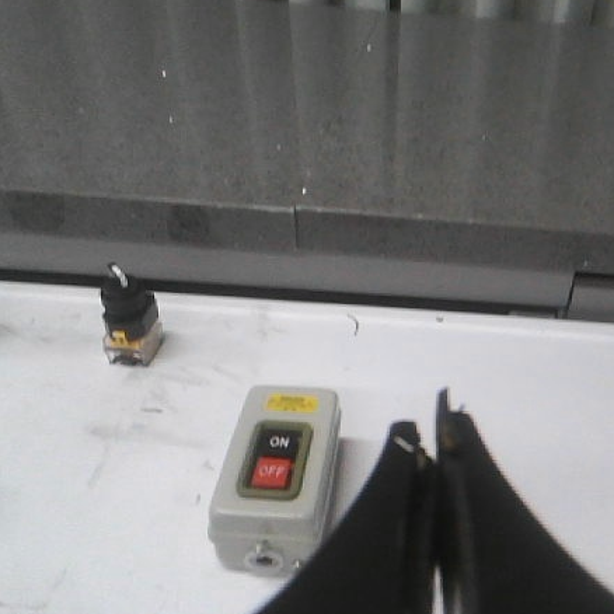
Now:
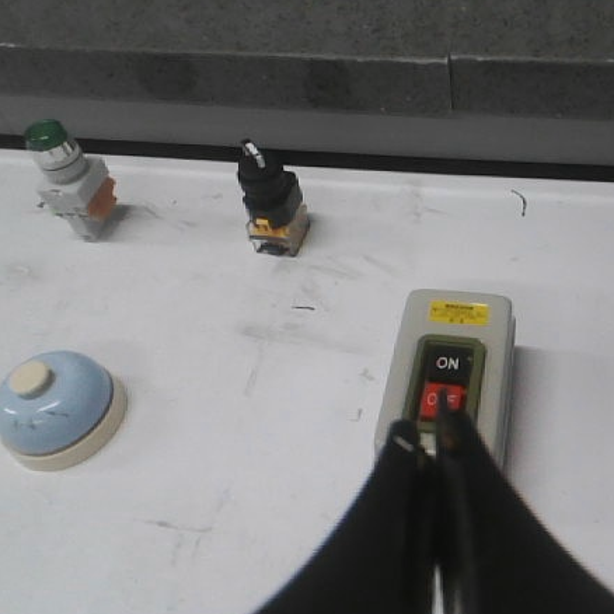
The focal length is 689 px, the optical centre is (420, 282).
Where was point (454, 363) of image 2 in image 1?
[285, 442]
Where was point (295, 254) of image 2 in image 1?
[147, 365]
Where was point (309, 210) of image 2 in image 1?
[164, 328]
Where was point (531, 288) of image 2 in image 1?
[358, 393]
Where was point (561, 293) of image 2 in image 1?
[382, 397]
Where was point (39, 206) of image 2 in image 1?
out of view
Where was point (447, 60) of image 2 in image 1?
[293, 210]
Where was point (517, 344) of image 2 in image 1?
[342, 435]
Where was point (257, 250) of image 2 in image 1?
[111, 361]
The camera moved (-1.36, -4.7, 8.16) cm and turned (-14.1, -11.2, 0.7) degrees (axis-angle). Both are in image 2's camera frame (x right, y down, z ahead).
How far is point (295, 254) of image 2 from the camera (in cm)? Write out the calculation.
Same point in image 1: (147, 365)
Lens distortion: small
Without the rotation = (147, 365) rotated by (14.1, 11.2, -0.7) degrees = (294, 197)
Disparity in y = 197 - 254 = -57 px
Pixels from centre = 197 - 282 = -85 px
Depth = (focal length × move down - pixels from centre × move ahead) / disparity = (689 × (-4.7) - (-85) × 8.16) / (-57) = (-3238.3 - (-693.6)) / (-57) = -2544.7 / (-57) = 44.6 cm
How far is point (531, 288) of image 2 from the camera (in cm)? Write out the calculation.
Same point in image 1: (358, 393)
Lens distortion: small
Without the rotation = (358, 393) rotated by (14.1, 11.2, -0.7) degrees = (494, 222)
Disparity in y = 222 - 288 = -66 px
Pixels from centre = 222 - 282 = -60 px
Depth = (focal length × move down - pixels from centre × move ahead) / disparity = (689 × (-4.7) - (-60) × 8.16) / (-66) = (-3238.3 - (-489.6)) / (-66) = -2748.7 / (-66) = 41.6 cm
